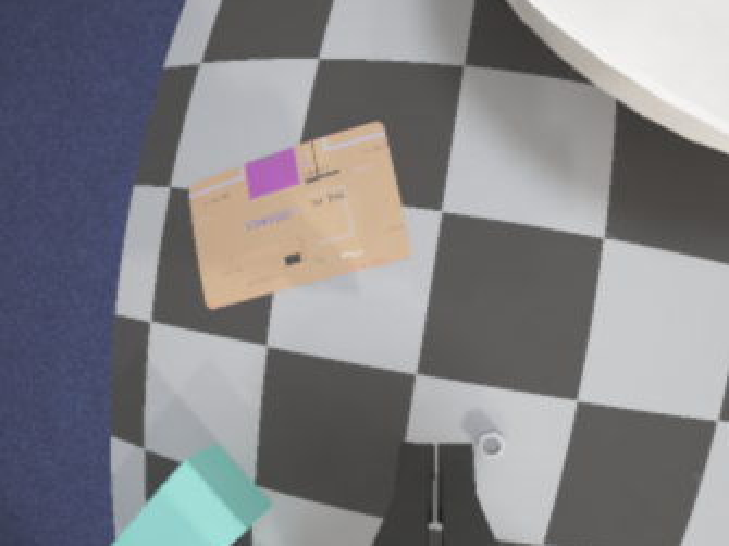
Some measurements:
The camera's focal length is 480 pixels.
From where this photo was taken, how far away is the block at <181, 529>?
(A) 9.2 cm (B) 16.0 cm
B
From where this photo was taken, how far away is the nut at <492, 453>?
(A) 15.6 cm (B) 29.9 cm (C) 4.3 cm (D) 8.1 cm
A
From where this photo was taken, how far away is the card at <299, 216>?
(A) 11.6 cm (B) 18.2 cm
B
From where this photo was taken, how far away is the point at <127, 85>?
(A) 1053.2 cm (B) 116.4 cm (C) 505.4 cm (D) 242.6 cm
B
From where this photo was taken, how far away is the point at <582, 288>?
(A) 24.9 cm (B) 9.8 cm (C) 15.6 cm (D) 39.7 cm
C
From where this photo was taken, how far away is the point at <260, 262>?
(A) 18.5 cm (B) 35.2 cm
A
